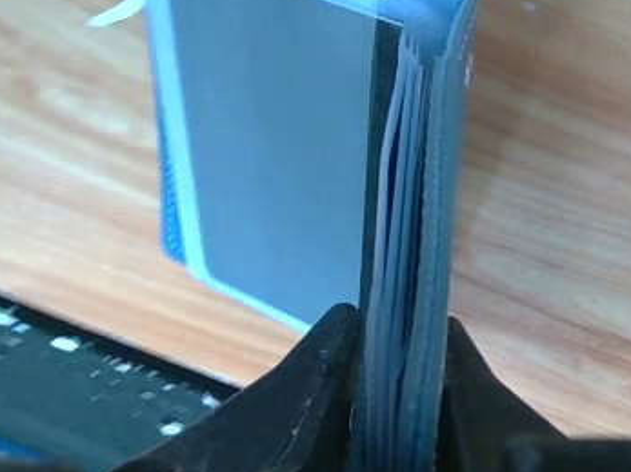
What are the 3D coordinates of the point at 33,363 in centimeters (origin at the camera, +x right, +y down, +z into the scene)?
(-8.9, 4.1, 26.5)

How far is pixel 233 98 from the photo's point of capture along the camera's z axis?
159 mm

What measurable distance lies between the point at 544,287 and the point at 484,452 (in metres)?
0.12

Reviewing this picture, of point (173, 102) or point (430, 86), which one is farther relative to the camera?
point (173, 102)

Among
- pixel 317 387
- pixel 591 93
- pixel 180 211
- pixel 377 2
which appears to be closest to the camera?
pixel 317 387

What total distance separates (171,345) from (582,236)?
12.7cm

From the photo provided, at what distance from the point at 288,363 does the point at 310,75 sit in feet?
0.18

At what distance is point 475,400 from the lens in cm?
9.5

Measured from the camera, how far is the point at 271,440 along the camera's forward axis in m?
0.09

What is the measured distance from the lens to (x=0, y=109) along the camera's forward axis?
8.36 inches

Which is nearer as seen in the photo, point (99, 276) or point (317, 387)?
point (317, 387)

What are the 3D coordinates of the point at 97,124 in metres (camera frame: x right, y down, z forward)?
(-0.054, -0.028, 0.205)

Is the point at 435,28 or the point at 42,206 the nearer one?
the point at 435,28

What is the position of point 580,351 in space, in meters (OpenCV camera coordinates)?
(0.069, 0.030, 0.195)

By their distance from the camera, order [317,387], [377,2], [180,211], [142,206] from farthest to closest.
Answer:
[142,206]
[180,211]
[377,2]
[317,387]

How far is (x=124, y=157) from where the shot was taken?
0.682ft

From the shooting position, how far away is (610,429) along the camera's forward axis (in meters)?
0.21

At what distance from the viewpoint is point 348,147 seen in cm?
14.8

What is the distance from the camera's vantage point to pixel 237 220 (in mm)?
182

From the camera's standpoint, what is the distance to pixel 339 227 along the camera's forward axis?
0.538 feet

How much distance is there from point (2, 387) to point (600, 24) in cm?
22.4

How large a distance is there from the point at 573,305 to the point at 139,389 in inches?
5.55

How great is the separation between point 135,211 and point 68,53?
1.73 inches
